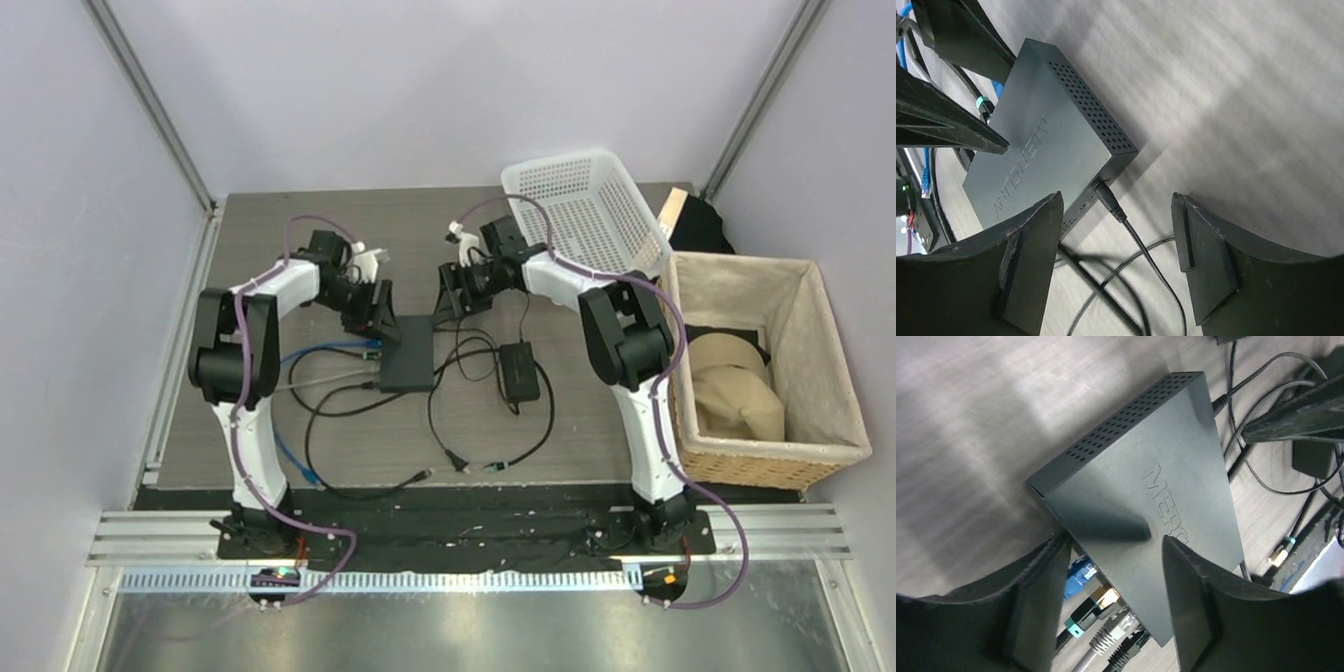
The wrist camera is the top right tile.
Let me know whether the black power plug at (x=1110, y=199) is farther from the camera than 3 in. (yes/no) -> Yes.
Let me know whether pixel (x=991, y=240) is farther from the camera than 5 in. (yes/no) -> No.
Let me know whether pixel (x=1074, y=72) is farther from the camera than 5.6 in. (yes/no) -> Yes.
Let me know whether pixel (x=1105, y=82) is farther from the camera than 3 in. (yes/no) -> Yes.
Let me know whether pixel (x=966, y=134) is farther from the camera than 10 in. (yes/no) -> No.
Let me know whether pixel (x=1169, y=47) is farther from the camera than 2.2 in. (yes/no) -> Yes.
